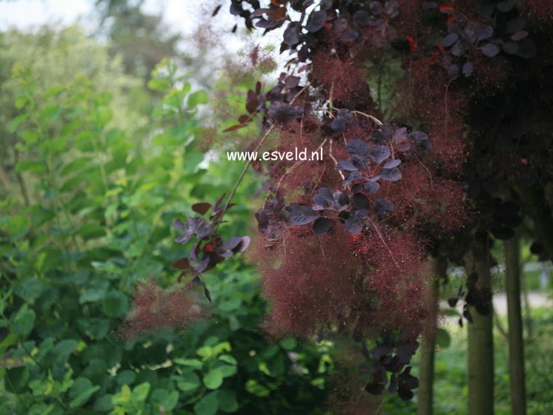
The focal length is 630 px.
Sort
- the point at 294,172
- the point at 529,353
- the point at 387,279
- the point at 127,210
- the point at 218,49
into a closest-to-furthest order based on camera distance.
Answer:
the point at 387,279, the point at 294,172, the point at 218,49, the point at 127,210, the point at 529,353

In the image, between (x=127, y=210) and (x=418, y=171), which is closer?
(x=418, y=171)

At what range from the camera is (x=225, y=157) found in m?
2.44

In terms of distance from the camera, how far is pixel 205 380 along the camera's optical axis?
6.74 feet

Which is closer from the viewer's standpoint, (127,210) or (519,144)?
(519,144)

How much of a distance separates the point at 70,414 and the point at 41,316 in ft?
1.76

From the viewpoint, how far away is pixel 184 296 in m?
1.57

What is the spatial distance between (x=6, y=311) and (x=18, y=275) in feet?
0.83

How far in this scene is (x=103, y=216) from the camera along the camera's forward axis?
2.68 meters

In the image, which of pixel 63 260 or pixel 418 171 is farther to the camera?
pixel 63 260

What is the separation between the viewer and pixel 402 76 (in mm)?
1775

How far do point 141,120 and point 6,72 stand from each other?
184cm

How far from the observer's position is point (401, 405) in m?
3.17

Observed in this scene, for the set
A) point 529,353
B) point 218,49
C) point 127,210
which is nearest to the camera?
point 218,49

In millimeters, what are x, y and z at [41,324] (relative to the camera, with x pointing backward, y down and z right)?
(-2464, 458, -921)

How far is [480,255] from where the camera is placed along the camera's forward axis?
182cm

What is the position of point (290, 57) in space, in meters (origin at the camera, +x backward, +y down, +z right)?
(-1.74, -0.42, 0.04)

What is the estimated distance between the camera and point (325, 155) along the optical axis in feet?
4.72

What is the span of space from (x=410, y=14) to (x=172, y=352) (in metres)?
1.52

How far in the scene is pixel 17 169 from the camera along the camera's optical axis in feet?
8.03

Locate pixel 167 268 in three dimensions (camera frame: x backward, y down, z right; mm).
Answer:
(-2544, 247, -440)

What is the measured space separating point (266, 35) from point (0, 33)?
5.95 meters

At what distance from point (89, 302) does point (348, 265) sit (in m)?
1.65
